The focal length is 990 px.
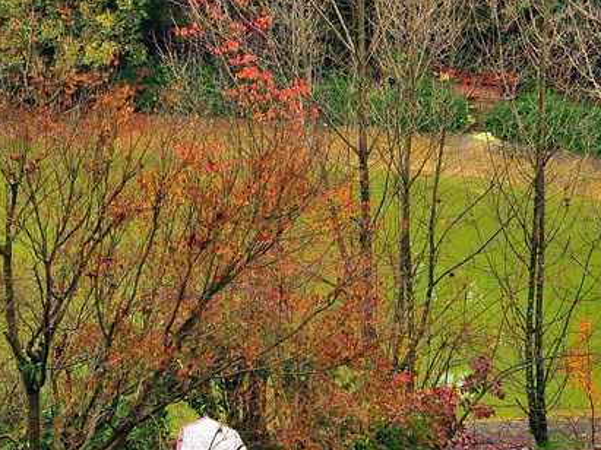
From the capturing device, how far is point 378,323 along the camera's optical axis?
14.4 m

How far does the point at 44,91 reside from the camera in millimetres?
12958

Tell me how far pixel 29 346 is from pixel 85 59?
18.0m

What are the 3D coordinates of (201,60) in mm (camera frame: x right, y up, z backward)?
(-2414, 4001, -23900)

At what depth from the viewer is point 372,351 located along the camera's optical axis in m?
12.2

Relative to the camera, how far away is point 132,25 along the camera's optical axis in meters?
31.2

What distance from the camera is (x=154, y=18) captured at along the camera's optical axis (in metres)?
33.3

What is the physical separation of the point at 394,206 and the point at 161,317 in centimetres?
1424

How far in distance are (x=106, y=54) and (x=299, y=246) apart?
17070 mm

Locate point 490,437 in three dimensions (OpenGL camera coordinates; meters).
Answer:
(3.35, -3.80, -18.68)

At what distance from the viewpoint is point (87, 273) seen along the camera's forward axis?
36.2ft

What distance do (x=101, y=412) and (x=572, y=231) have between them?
1576cm

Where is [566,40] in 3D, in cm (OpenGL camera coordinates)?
(534, 378, -2093)

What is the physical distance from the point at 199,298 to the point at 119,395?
1.33 m

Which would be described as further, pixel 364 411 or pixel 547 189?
pixel 547 189

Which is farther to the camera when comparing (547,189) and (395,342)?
(547,189)

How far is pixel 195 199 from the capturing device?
1126cm

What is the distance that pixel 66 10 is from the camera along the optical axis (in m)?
29.0

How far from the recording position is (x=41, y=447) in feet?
39.0

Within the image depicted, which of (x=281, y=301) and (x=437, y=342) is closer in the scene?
(x=281, y=301)

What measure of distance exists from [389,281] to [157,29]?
1801cm

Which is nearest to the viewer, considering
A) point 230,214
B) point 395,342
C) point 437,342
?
point 230,214

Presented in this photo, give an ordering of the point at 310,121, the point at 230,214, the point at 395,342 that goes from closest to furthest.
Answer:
the point at 230,214, the point at 395,342, the point at 310,121
